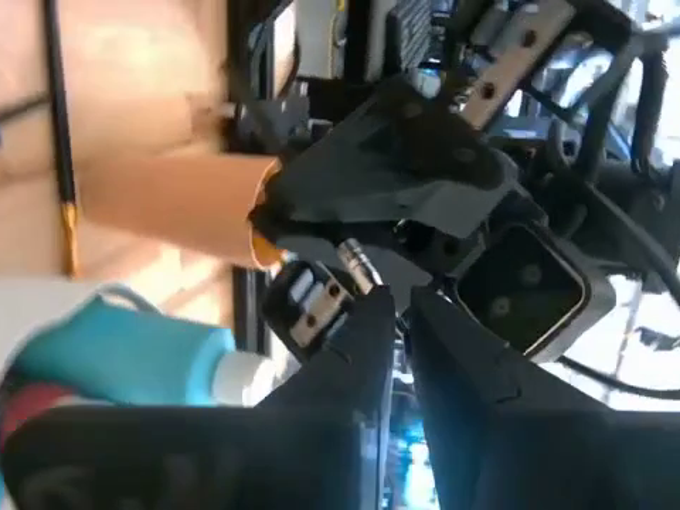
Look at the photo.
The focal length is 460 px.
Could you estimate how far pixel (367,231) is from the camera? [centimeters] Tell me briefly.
Approximately 15.2 centimetres.
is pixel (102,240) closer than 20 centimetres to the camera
No.
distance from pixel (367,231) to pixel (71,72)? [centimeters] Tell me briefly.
Roughly 25.2 centimetres.
